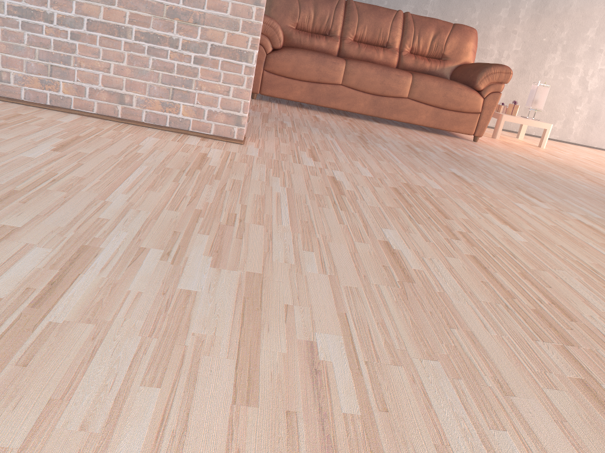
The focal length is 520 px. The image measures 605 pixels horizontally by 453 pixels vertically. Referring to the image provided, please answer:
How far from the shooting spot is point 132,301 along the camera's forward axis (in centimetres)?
94

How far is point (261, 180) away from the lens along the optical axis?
1.90 m

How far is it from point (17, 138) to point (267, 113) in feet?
6.65

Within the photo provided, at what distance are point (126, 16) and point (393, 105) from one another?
101 inches

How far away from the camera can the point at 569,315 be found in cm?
127

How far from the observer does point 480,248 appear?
1.65m

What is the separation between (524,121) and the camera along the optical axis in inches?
199

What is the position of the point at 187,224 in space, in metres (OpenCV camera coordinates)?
(-0.30, -0.01, 1.35)

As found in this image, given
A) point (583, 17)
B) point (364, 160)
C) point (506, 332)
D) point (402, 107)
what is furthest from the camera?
point (583, 17)

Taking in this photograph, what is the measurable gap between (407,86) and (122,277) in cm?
368

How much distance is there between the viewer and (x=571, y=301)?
1.36 meters

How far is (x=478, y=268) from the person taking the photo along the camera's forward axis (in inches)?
57.7

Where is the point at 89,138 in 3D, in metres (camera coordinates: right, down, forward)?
(-0.81, -0.34, 1.99)

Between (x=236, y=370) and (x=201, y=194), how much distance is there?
88 cm

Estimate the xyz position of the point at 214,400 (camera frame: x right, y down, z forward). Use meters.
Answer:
(-0.12, 0.24, 0.73)

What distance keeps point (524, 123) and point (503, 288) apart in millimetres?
4205

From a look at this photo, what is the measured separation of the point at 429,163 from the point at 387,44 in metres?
2.28

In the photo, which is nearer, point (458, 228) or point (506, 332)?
point (506, 332)

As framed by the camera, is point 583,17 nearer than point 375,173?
No

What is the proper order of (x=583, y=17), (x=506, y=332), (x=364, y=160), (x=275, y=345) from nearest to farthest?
(x=275, y=345) → (x=506, y=332) → (x=364, y=160) → (x=583, y=17)

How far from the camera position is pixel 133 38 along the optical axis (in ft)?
7.42

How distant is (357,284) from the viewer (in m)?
1.20
